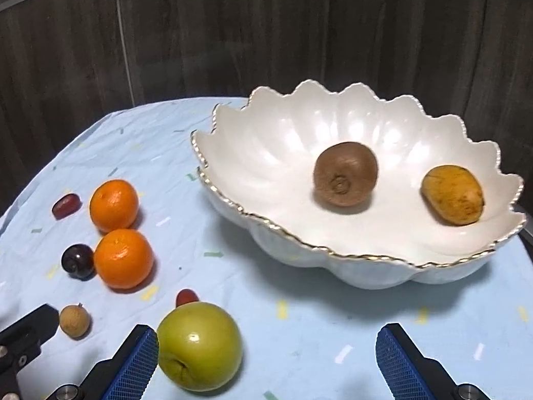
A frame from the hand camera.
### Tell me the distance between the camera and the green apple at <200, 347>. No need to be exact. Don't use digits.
Fourteen centimetres

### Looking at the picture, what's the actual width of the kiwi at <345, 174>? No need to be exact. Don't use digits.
Five centimetres

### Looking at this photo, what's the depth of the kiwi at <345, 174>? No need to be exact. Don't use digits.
Twenty-four centimetres

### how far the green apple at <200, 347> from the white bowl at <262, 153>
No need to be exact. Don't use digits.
Twenty-three centimetres

